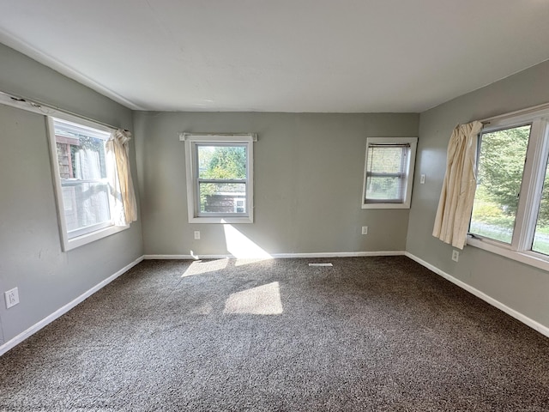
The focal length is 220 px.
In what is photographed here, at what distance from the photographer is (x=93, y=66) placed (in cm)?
187

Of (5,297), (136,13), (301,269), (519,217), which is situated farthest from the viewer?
(301,269)

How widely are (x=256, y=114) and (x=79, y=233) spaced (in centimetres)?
256

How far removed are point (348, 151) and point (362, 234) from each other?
4.40 ft

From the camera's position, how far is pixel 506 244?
6.98 ft

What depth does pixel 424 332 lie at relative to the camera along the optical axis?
182cm

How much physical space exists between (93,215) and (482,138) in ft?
14.6

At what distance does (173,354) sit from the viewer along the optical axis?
158 centimetres

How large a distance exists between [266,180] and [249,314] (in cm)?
189

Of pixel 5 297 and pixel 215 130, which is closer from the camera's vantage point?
pixel 5 297

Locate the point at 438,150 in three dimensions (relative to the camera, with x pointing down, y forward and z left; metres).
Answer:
(-0.74, 2.91, -2.20)

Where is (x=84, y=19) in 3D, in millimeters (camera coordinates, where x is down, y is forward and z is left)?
(-1102, 1285, 1123)

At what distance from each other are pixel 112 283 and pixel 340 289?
8.89ft

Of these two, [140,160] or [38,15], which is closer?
[38,15]

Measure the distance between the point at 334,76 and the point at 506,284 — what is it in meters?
2.58

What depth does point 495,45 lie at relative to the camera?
155 centimetres

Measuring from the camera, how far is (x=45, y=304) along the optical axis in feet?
6.16

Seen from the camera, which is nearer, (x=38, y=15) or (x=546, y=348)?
(x=38, y=15)

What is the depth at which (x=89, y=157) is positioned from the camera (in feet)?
8.09

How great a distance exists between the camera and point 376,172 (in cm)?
341

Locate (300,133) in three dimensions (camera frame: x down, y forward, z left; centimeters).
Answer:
(-108, 323, -39)

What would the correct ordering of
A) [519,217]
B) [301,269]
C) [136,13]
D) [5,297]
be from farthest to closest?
[301,269] > [519,217] > [5,297] > [136,13]

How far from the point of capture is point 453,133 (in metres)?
2.57
